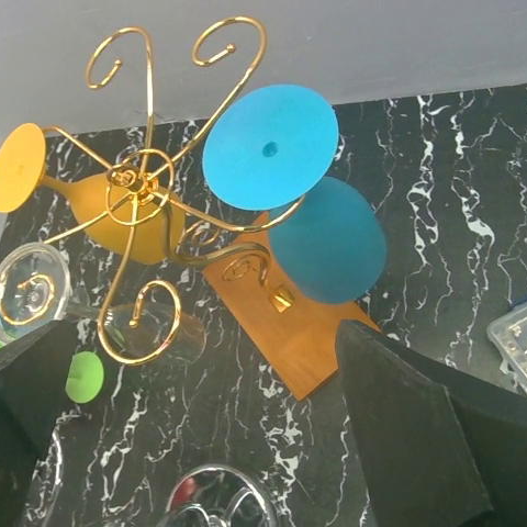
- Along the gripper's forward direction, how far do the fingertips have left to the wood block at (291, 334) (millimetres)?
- The wood block at (291, 334): 216 millimetres.
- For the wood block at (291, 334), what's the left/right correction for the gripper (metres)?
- Around 0.100 metres to the right.
